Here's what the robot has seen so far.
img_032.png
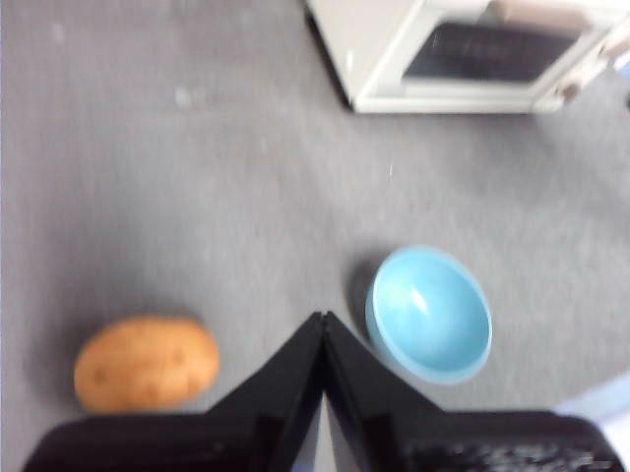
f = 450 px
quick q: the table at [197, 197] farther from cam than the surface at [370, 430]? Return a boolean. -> True
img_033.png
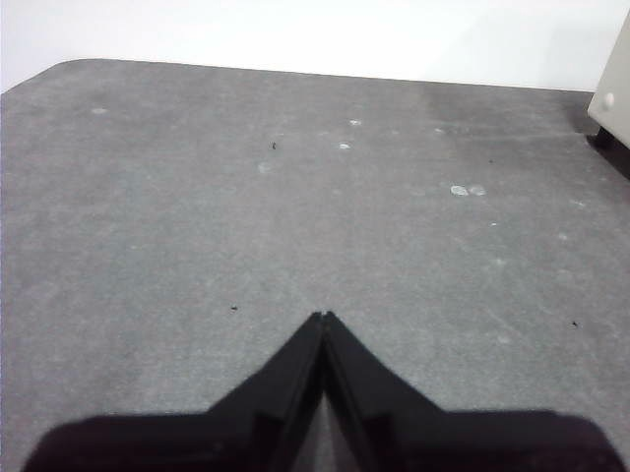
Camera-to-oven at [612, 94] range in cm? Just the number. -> 49.1
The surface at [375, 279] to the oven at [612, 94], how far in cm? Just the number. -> 37.9
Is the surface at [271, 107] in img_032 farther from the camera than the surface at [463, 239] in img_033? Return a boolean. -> True
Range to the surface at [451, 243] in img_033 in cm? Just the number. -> 35.7
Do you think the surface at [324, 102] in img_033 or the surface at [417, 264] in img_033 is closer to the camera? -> surface at [417, 264] in img_033
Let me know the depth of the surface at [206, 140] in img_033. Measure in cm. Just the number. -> 48.0
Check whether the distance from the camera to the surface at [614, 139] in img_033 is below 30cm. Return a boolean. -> False
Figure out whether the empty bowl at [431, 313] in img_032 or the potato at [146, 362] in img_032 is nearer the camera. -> potato
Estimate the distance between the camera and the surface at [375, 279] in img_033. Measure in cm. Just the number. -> 31.8
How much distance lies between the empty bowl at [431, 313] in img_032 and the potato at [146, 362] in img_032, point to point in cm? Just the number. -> 27.2
